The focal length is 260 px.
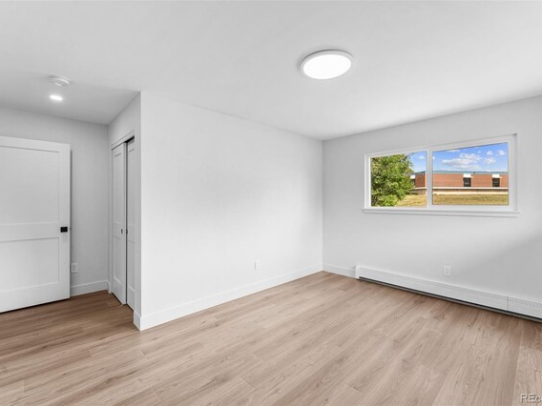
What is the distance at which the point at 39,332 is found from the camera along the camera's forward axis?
266cm

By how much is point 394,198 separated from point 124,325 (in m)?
4.00

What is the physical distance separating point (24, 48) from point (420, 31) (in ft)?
9.38

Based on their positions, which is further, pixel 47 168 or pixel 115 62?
pixel 47 168

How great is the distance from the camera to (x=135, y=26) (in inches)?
67.4

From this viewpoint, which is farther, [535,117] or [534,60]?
[535,117]

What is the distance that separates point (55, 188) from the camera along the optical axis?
3.45 metres

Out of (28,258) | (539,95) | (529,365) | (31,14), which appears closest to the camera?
(31,14)

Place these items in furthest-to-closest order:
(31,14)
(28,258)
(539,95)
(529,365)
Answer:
(28,258), (539,95), (529,365), (31,14)

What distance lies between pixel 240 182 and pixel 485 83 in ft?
9.51

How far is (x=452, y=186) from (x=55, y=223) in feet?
17.4

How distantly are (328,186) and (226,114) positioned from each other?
2.32m

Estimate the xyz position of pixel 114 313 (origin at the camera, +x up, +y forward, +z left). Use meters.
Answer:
(-1.30, 3.10, 1.85)

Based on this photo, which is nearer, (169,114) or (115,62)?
(115,62)

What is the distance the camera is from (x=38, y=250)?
333 centimetres

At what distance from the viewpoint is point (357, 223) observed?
436 centimetres

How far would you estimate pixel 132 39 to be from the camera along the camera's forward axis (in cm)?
186

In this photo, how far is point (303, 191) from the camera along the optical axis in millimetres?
4565

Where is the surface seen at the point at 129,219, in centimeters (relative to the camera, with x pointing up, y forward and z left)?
(-21, 326, 176)

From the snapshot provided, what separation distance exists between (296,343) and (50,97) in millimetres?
3677

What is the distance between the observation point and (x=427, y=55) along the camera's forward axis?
79.4 inches

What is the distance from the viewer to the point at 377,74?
2.32 metres

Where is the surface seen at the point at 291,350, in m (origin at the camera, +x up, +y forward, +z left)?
(-1.32, 2.30, -0.19)
